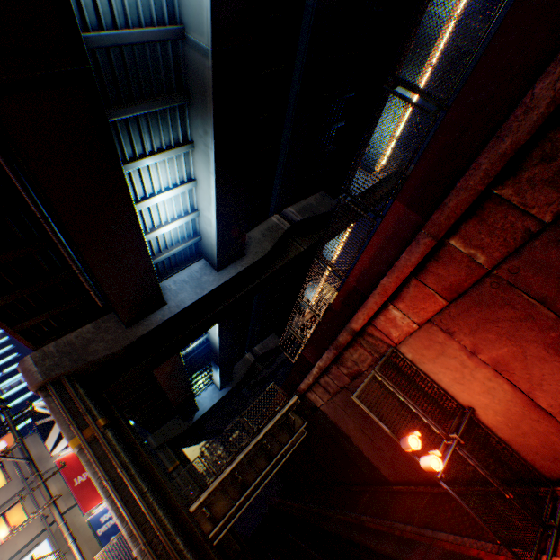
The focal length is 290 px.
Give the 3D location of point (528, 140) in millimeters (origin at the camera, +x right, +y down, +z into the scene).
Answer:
(3576, -2000, 4156)

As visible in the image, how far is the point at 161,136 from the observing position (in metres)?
10.4

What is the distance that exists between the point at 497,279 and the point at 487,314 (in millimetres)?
893

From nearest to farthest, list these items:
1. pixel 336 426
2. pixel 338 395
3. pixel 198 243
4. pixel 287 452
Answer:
pixel 338 395 < pixel 336 426 < pixel 198 243 < pixel 287 452

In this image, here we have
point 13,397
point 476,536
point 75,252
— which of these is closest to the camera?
point 476,536

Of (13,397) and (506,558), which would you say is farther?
(13,397)

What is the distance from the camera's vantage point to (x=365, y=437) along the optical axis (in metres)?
13.1

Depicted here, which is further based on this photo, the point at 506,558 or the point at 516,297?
the point at 506,558

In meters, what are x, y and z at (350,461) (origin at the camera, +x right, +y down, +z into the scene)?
(3.94, 10.23, 16.11)

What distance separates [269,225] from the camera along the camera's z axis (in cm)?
1948

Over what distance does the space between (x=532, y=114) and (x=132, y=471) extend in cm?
1530

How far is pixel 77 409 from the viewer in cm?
1205

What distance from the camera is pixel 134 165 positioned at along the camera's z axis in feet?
33.2

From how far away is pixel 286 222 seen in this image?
1997cm

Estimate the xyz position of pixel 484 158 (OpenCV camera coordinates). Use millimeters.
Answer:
(3174, -1886, 4498)

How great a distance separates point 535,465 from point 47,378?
16.9m

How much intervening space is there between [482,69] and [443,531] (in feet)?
39.7

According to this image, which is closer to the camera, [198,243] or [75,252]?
[75,252]

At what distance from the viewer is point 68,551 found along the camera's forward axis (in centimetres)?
1754

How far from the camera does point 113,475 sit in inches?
437

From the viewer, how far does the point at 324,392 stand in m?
13.6

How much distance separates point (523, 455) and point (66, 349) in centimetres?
1672

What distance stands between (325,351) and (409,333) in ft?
13.0
